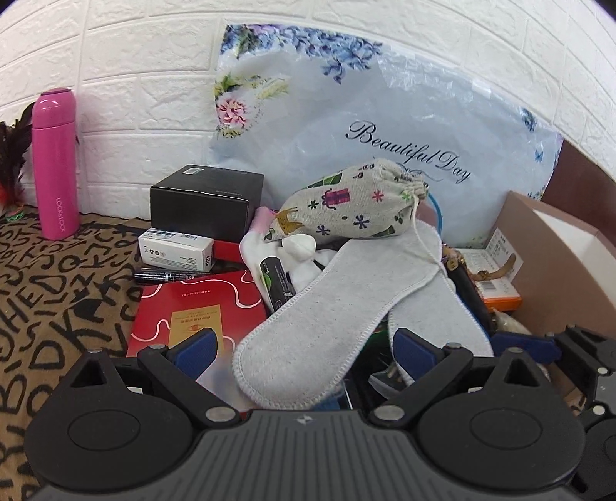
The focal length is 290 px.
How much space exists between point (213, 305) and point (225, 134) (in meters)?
0.199

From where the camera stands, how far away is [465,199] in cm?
33.2

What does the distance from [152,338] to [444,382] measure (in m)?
0.172

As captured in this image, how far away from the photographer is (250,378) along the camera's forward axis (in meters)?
0.139

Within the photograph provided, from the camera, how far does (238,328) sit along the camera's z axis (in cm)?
17.9

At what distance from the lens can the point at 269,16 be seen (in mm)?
226

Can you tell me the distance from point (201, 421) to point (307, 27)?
33.2 cm

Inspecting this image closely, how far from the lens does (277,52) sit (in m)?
0.234

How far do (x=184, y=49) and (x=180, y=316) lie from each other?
0.289m

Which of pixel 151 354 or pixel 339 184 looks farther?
pixel 339 184

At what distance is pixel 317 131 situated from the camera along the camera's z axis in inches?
11.49

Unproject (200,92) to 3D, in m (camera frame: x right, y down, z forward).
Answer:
(-0.119, -0.193, 0.272)

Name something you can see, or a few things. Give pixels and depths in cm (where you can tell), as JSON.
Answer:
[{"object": "insoles", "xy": [327, 308], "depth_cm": 17.5}, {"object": "box", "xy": [554, 247]}]

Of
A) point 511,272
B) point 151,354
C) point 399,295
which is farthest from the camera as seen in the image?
point 511,272

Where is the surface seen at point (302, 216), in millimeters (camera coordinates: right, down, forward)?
(-2, -38, 238)

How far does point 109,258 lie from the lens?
260 mm

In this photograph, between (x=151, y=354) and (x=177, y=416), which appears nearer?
(x=177, y=416)

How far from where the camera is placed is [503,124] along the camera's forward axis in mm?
267
